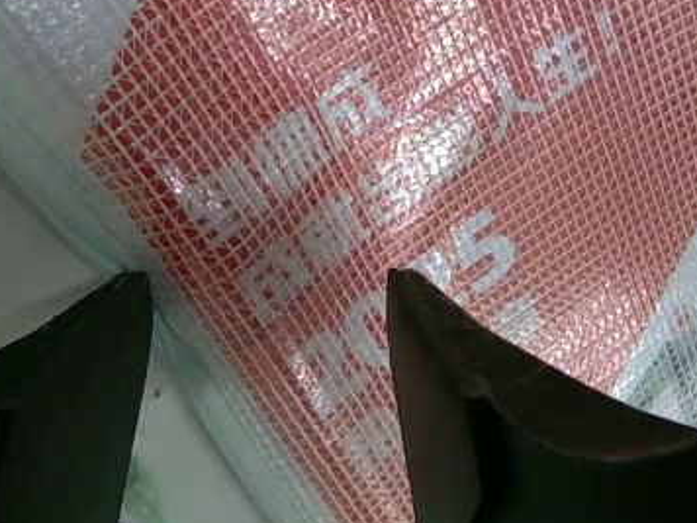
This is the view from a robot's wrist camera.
**Question:** Is it the case that the point at x=466, y=285 lies farther from the camera than the point at x=649, y=439?
1) Yes 2) No
**Answer:** 1

**Question:** Need the farther of the point at x=394, y=10 and the point at x=696, y=504 from the camera.
1) the point at x=394, y=10 2) the point at x=696, y=504
**Answer:** 1

**Question:** Estimate how far the point at x=466, y=285 lies from the point at x=237, y=469 in the physical scene.
1) 34 millimetres 2) 67 millimetres
**Answer:** 2

